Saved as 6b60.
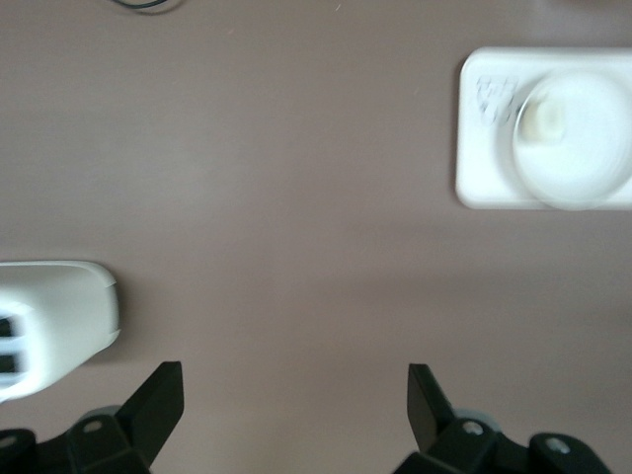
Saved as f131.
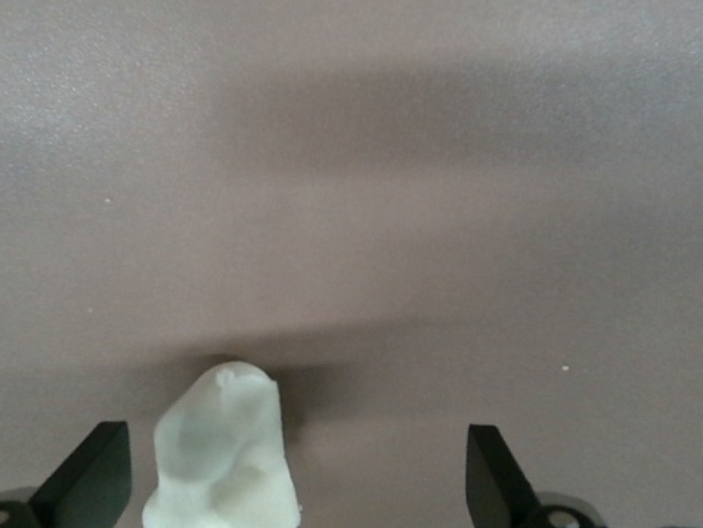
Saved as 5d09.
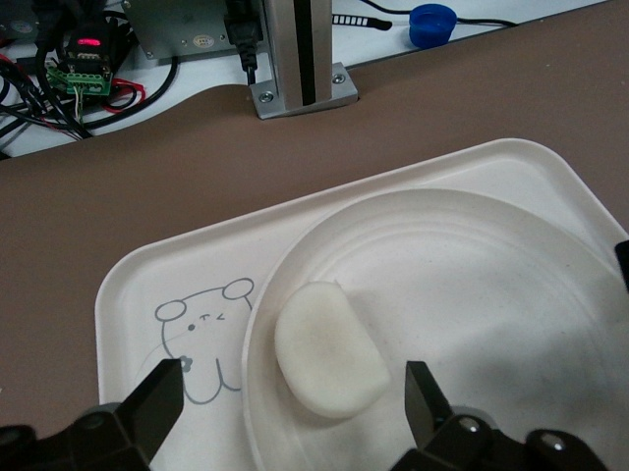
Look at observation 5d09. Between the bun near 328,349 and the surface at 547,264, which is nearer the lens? the bun near 328,349
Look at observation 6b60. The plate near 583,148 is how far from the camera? roughly 572 mm
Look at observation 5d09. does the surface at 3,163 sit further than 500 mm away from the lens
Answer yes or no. no
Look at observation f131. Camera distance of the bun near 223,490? roughly 162 mm
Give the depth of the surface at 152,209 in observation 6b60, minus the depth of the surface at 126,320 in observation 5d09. 336 mm
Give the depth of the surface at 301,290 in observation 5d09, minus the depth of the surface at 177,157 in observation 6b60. -369 mm
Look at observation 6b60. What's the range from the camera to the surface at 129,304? roughly 572 mm
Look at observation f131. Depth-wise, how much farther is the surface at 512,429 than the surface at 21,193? roughly 39 mm
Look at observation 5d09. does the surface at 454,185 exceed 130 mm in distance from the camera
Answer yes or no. yes
